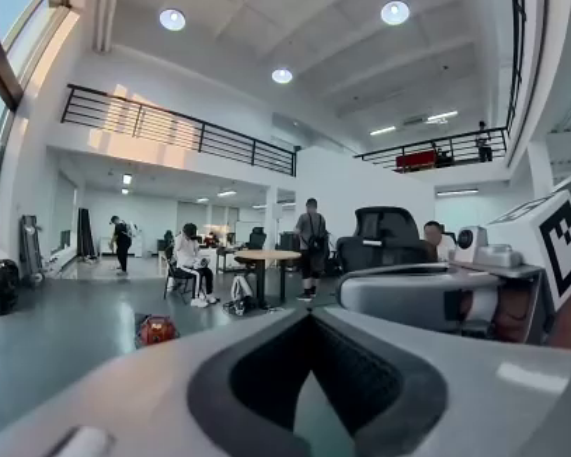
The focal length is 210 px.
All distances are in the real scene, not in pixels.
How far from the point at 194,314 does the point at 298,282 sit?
7.813 ft

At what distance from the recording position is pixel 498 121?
14.639ft

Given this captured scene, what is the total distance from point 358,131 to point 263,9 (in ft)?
21.653

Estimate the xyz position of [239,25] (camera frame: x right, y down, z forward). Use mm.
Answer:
(-1355, -5195, 4040)

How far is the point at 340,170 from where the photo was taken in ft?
17.242

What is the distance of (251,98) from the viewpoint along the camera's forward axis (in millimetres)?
5497

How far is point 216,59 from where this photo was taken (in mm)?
4512

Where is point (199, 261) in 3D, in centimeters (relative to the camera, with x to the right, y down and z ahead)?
(-123.9, 48.9, 300.5)

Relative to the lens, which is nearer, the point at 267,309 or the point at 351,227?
the point at 267,309

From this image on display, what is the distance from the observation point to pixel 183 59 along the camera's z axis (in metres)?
3.987

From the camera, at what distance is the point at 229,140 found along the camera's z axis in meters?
5.280

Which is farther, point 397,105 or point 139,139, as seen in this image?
point 397,105

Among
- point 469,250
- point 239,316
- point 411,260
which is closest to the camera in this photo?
point 469,250

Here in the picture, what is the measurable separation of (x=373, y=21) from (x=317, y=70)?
7.888 ft

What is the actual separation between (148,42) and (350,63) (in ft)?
18.081

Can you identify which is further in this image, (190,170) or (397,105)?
(397,105)

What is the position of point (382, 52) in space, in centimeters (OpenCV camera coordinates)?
(265.5, -494.6, 437.0)

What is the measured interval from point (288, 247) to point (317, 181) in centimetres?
202.5

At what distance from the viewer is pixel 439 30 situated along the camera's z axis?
3110 mm

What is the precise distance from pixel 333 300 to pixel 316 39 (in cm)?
634.7

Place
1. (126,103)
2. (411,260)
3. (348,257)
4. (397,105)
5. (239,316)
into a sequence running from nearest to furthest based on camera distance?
(411,260) < (348,257) < (239,316) < (126,103) < (397,105)

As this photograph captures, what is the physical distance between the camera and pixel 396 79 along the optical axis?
5248 millimetres

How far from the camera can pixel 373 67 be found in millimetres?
4990
